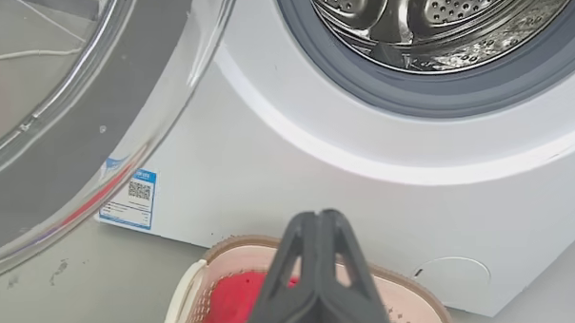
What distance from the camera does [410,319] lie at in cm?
54.7

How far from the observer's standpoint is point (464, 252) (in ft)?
1.98

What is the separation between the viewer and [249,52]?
48.6cm

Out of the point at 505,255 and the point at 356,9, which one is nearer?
the point at 505,255

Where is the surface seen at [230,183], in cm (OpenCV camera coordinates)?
(-6.8, 2.8, 57.6)

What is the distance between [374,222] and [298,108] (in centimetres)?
18.2

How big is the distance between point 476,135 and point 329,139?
16.6cm

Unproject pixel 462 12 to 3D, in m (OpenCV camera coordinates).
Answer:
(0.296, -0.255, 0.782)

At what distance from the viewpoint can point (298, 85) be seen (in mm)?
501

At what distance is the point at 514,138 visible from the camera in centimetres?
50.2

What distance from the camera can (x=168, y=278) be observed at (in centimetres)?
64.0

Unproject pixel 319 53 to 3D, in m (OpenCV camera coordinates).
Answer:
(0.032, -0.109, 0.479)

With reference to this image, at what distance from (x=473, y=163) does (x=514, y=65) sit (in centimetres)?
11.9

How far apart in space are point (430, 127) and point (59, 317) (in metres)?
0.49

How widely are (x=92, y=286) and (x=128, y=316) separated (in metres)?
0.06

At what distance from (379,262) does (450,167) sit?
0.18m

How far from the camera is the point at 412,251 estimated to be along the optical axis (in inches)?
24.18

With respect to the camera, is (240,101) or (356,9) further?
(356,9)

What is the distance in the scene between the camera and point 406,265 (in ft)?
2.08

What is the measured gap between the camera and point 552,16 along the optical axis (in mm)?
446
